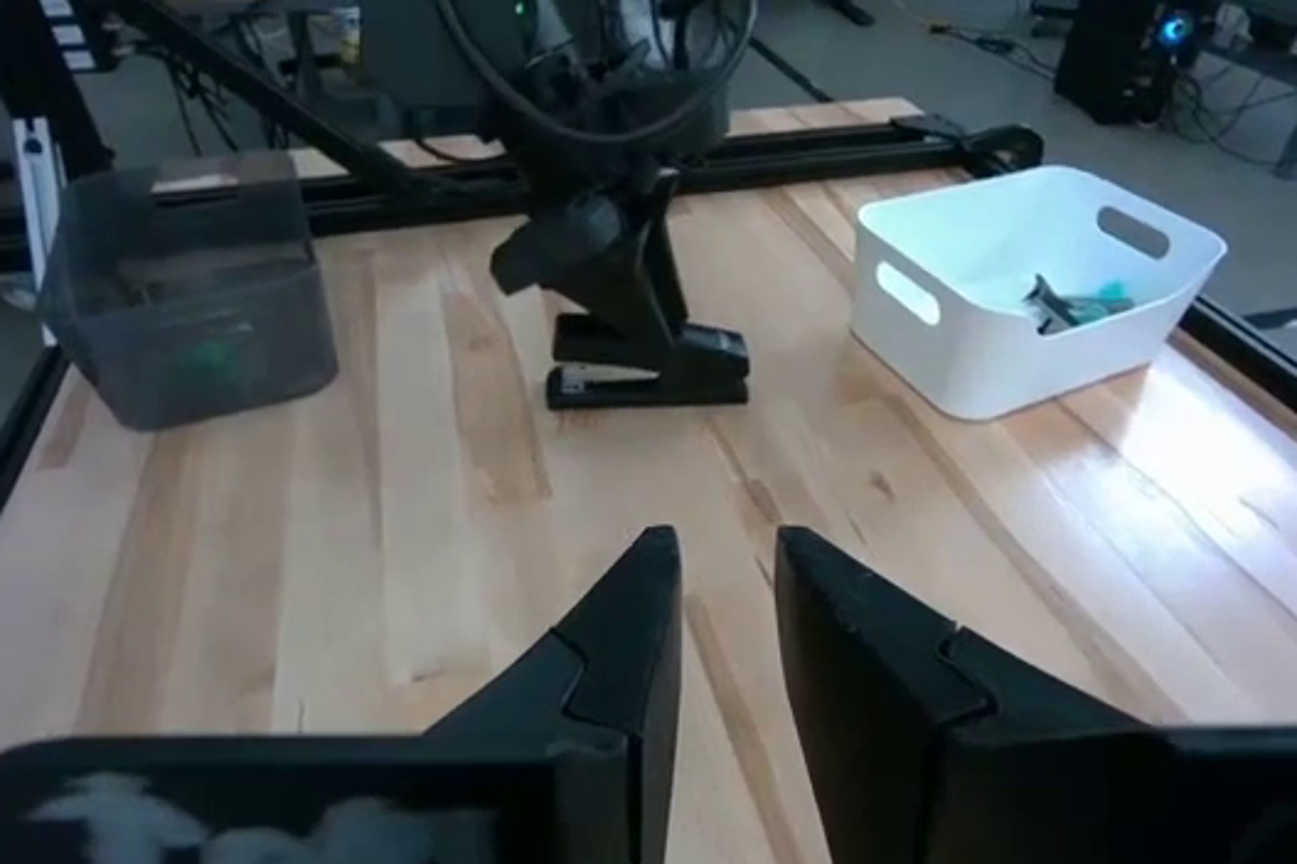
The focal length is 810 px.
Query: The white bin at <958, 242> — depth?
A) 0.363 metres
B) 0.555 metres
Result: B
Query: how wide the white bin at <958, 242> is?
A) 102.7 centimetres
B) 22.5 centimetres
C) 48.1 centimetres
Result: B
